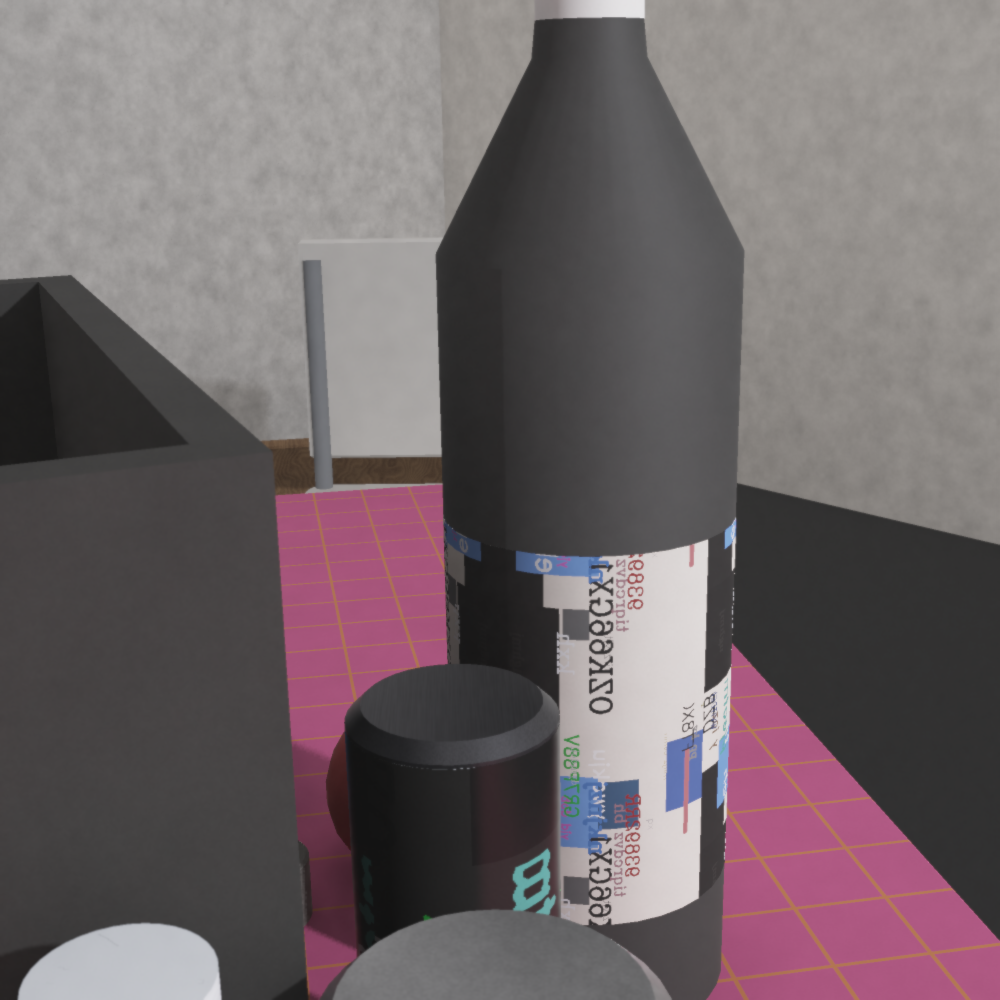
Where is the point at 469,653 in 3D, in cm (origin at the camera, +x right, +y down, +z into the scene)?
(-0.9, 4.5, 41.1)

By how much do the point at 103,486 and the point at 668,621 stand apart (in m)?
0.202

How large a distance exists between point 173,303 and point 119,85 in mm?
594

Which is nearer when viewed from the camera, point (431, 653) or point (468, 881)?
point (468, 881)

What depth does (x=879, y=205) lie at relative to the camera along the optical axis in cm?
338.0

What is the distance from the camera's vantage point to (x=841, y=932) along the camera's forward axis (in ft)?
1.567

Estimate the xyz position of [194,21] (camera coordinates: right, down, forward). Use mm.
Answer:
(-824, -1291, 3787)

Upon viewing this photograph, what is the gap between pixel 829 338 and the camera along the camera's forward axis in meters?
3.562

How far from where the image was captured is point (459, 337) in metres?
0.385

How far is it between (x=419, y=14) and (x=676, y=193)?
13.719ft

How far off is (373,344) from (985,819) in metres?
1.175

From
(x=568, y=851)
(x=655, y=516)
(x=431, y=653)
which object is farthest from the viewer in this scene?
(x=431, y=653)

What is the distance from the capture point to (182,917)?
0.834 feet

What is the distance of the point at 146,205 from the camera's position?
3797 millimetres

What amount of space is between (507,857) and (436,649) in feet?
1.284

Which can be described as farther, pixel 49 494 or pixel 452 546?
pixel 452 546

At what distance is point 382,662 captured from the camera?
706 mm

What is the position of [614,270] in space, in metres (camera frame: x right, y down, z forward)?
(0.029, -0.059, 0.360)

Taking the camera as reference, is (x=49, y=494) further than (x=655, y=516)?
No

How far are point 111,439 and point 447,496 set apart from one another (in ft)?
0.350

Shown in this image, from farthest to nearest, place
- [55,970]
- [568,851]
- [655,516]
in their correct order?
[568,851] → [655,516] → [55,970]

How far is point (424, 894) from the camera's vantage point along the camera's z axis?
0.331m

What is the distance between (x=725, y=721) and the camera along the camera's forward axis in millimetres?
425
